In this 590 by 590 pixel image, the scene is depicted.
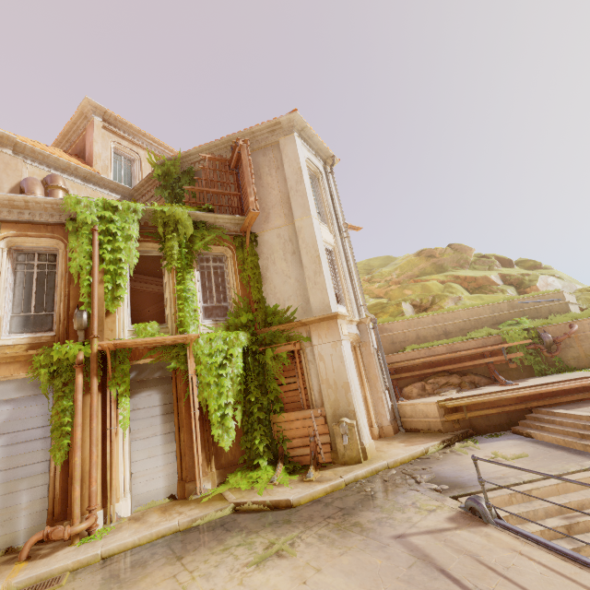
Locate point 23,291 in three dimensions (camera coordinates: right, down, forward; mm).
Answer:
(-7902, -94, 8586)

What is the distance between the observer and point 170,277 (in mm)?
10195

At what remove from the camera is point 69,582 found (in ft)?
17.8

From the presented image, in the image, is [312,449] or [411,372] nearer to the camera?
[312,449]

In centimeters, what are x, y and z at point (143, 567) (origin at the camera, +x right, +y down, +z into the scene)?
(-282, 506, 548)

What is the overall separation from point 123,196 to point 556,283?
93.4 ft

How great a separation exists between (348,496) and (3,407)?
349 inches

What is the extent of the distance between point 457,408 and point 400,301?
970 centimetres

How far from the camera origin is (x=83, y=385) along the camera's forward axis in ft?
25.6

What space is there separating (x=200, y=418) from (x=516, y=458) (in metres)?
8.66

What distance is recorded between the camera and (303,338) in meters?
10.1

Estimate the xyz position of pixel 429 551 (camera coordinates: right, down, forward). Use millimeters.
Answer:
(2041, 3906, 4488)

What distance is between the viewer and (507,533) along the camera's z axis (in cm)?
458

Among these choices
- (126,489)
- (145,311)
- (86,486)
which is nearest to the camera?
(86,486)

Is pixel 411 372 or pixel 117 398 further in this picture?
pixel 411 372

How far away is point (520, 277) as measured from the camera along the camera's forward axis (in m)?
22.2

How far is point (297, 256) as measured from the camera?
1111 cm

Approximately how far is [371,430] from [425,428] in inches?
75.8

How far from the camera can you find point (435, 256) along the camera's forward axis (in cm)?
2730

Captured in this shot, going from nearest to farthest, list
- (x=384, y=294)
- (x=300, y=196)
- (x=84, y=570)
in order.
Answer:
1. (x=84, y=570)
2. (x=300, y=196)
3. (x=384, y=294)

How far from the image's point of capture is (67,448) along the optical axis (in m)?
7.40

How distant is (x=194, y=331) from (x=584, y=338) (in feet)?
50.7

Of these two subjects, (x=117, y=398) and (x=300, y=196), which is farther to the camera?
(x=300, y=196)
